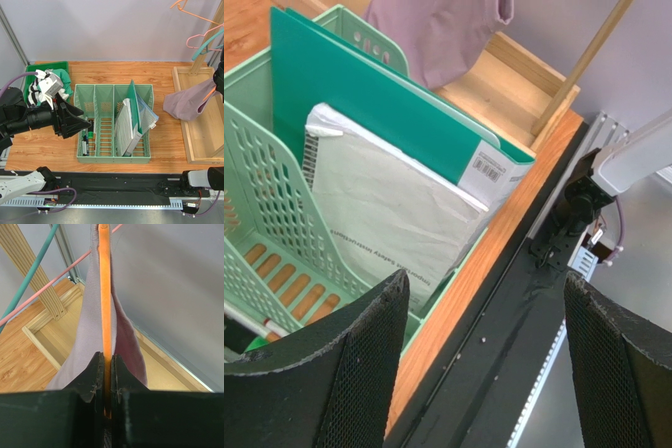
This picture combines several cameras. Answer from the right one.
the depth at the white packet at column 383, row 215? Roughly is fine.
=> It's about 17 inches away.
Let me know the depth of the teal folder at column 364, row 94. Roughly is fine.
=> I'd say 14 inches.
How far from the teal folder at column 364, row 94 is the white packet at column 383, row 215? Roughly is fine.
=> Roughly 5 inches.
